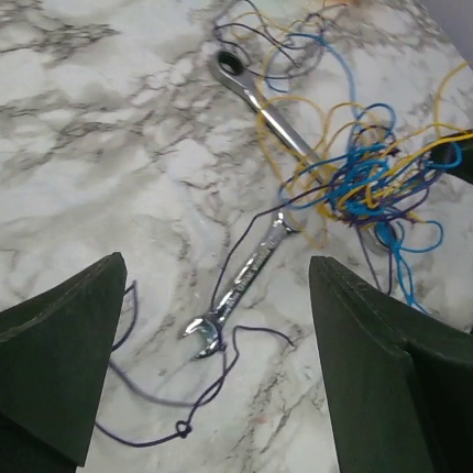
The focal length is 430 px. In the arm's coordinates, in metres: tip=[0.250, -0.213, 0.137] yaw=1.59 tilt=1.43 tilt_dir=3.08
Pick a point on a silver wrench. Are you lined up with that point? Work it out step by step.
Silver wrench: pixel (283, 226)
Where the gripper would land, going straight down: (124, 344)
Error right in the picture ≈ 0.109 m
Error up in the picture ≈ 0.101 m
Picture right, in the arm's axes = (cos(yaw), sin(yaw)) = (cos(1.59), sin(1.59)) = (-0.019, 1.000)
Picture up, in the arm's axes = (-sin(yaw), cos(yaw)) = (-1.000, -0.019)
Move = error right × picture right + error up × picture up = 0.109 × (-0.019, 1.000) + 0.101 × (-1.000, -0.019) = (-0.103, 0.107) m
Target = tip + move = (0.250, -0.213) + (-0.103, 0.107) = (0.147, -0.106) m
Distance to move = √((-0.103)² + 0.107²) = 0.149 m
Lined up (within 0.02 m)? 0.149 ≥ 0.02, so no
